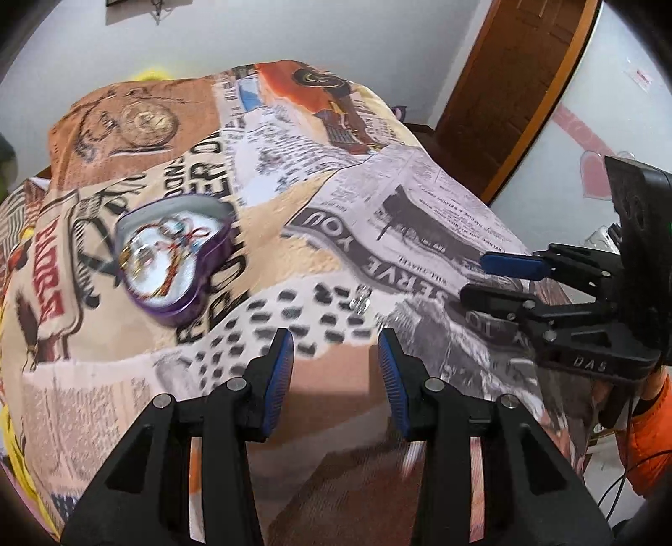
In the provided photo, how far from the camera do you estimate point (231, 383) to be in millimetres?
76

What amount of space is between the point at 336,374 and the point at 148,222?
0.591ft

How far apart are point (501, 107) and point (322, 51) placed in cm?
126.9

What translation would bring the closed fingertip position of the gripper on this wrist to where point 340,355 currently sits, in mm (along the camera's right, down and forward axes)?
(2, 11, 5)

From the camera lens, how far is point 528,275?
6.19 inches

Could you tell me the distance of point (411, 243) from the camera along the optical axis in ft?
0.706

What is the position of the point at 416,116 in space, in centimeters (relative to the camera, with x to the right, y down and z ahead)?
(66.8, -128.7, 180.9)

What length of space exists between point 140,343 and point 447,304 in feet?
0.726

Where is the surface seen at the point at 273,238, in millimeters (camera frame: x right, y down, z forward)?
(-47, -24, 188)

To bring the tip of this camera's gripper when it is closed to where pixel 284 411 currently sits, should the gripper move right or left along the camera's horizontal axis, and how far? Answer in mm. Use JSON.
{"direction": "left", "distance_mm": 25}

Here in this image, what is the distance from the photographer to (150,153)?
1.061 ft

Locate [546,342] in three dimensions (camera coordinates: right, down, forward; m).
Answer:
(0.100, 0.034, 0.089)

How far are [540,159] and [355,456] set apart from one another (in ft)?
4.190

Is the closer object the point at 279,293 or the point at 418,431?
the point at 418,431

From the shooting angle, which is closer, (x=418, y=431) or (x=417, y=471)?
(x=418, y=431)

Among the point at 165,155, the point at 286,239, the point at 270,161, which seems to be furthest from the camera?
the point at 165,155

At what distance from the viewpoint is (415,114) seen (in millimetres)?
1781

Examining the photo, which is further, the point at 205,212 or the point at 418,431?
the point at 205,212

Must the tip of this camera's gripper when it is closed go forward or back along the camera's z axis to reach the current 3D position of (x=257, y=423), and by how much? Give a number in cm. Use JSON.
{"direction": "back", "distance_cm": 6.6}

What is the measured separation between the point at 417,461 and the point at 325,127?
1.471 ft

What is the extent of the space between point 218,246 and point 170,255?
0.038m

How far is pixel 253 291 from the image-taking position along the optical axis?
0.501 ft

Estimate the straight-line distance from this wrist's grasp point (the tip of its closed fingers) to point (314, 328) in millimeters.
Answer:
17

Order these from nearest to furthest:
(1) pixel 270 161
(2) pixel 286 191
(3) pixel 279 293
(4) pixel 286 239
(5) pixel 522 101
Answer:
(3) pixel 279 293
(4) pixel 286 239
(2) pixel 286 191
(1) pixel 270 161
(5) pixel 522 101

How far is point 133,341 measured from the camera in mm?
139

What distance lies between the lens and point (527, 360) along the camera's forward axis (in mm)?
130

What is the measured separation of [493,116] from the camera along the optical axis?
4.471 ft
